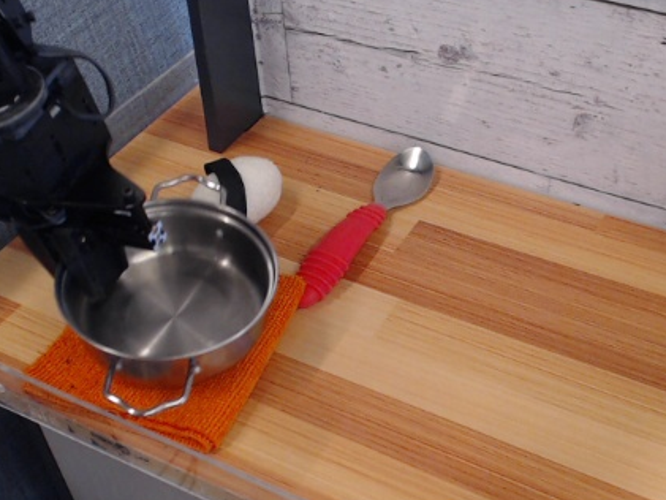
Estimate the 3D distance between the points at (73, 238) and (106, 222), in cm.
1.6
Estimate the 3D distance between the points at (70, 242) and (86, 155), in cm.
3.9
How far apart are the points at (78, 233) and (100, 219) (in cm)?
1.2
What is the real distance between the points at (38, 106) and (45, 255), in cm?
8.4
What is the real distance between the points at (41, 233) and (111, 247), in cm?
3.3
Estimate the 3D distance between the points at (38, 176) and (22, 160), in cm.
0.9
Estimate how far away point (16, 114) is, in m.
0.377
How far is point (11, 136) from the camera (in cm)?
38.5
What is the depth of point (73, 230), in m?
0.420
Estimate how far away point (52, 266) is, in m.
0.450
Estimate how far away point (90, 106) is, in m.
0.421
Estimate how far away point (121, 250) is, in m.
0.461
